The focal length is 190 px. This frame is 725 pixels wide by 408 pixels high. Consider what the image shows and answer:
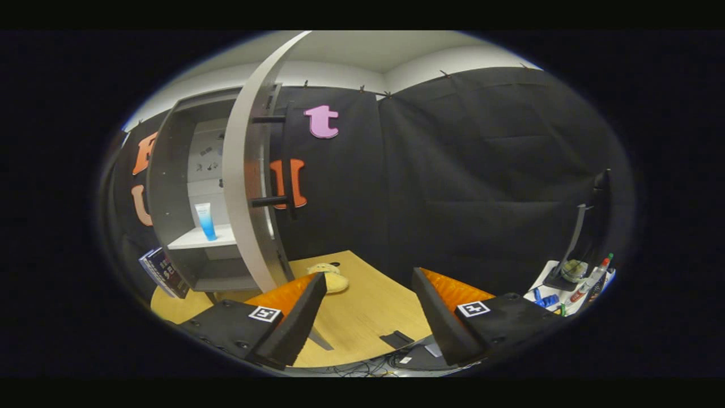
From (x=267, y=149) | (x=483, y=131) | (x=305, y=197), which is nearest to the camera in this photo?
(x=267, y=149)

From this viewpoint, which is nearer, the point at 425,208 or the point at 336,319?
the point at 336,319

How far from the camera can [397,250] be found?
1308mm

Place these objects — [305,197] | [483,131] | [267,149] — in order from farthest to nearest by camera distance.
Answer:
[305,197] → [483,131] → [267,149]

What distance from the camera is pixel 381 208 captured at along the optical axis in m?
1.282

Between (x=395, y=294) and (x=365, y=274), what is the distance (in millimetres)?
207

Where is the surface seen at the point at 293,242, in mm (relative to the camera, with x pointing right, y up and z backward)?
(-451, -221, -1063)

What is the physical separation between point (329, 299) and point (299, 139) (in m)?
1.013

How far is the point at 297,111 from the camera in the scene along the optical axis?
98.5 cm

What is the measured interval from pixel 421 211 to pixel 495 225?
1.584ft

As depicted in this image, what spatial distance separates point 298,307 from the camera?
0.299 feet

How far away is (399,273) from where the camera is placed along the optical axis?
1.307 meters

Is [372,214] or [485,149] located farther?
[372,214]

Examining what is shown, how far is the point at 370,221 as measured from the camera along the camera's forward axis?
4.128 ft

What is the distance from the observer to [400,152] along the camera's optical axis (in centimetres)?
123.2

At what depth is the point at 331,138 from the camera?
1.099 m

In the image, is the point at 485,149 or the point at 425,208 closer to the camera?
the point at 485,149

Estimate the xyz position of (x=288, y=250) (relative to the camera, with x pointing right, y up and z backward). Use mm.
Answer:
(-489, -277, -1061)

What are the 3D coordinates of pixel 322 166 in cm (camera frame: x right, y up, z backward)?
(-27.1, 31.8, -109.1)

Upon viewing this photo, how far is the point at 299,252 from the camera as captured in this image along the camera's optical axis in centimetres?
108.1

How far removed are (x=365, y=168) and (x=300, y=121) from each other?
570mm

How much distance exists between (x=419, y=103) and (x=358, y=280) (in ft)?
4.195

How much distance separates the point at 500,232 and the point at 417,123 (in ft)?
3.045
